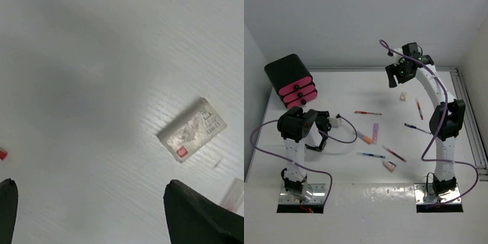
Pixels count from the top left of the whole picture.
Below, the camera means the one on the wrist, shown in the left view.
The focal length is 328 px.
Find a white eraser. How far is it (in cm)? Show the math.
Position in the image: (192, 128)
Edges: (167, 149), (214, 110)
Size in pixels = √((214 − 167)² + (149 − 110)²) = 61 px
Actual size ≈ 5.4 cm
Distance = focal length × actual size ÷ size in pixels = 328 × 5.4 ÷ 61 = 29.0 cm
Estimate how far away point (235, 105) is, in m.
0.30
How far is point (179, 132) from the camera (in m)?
0.29
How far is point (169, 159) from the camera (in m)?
0.31
